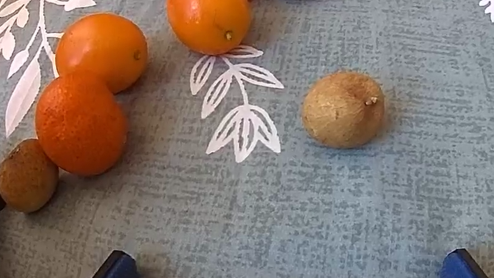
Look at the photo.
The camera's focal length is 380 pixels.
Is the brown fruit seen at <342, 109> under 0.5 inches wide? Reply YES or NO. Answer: NO
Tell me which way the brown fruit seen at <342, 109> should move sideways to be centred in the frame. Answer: left
